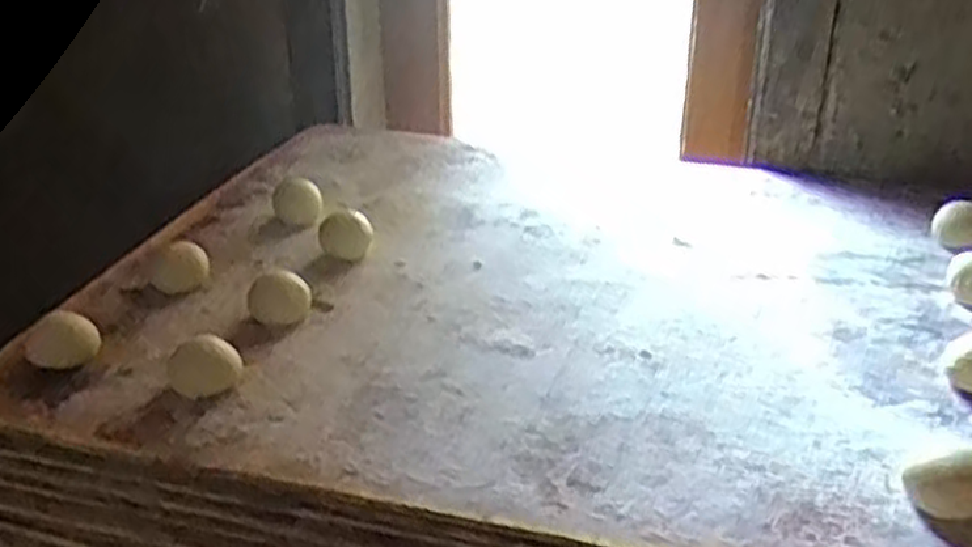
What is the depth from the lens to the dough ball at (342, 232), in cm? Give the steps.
Opposite edges: (317, 235), (373, 234)
Actual size across the line of sight: about 3.5 cm
Size in the image = sqrt((373 - 317)^2 + (235 - 234)^2) = 56 px
Focal length: about 960 px
Distance = focal length * actual size / size in the image = 960 * 3.5 / 56 = 60.0 cm
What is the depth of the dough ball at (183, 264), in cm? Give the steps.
Opposite edges: (150, 270), (210, 269)
Actual size across the line of sight: about 3.5 cm
Size in the image = sqrt((210 - 150)^2 + (270 - 269)^2) = 60 px
Distance = focal length * actual size / size in the image = 960 * 3.5 / 60 = 56.0 cm
